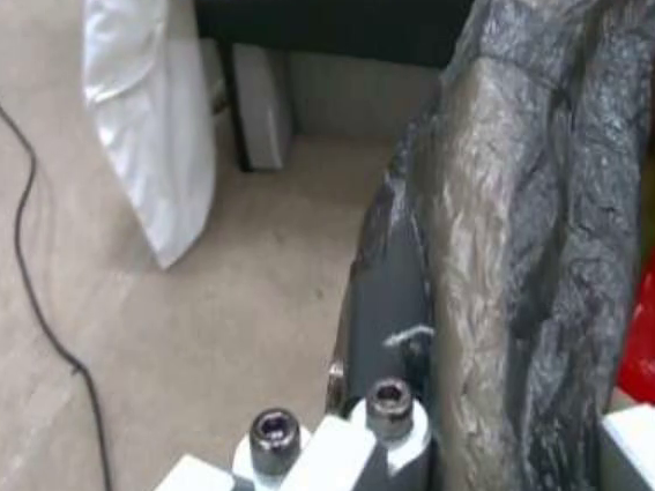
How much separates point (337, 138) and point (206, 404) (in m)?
0.403

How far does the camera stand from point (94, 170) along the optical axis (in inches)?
35.69

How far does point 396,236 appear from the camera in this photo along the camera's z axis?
0.425ft

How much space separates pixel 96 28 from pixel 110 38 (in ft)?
0.061

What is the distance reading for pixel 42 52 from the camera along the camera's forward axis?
3.753 ft

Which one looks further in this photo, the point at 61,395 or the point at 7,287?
the point at 7,287

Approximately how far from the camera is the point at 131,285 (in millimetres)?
756

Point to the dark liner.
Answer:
[526,222]

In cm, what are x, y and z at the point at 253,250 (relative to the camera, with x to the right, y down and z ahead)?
(-9.7, 0.5, 77.6)

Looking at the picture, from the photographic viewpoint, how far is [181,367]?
26.43 inches

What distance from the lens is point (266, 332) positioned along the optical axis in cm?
69.3

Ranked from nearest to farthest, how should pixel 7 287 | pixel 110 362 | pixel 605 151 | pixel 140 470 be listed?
1. pixel 605 151
2. pixel 140 470
3. pixel 110 362
4. pixel 7 287

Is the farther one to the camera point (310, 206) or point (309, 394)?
point (310, 206)

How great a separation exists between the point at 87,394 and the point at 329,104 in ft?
1.489

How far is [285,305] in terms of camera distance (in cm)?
71.5

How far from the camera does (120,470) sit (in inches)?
23.69

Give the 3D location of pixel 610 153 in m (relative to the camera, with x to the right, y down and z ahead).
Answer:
(0.061, -0.015, 0.118)

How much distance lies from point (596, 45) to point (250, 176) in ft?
2.513
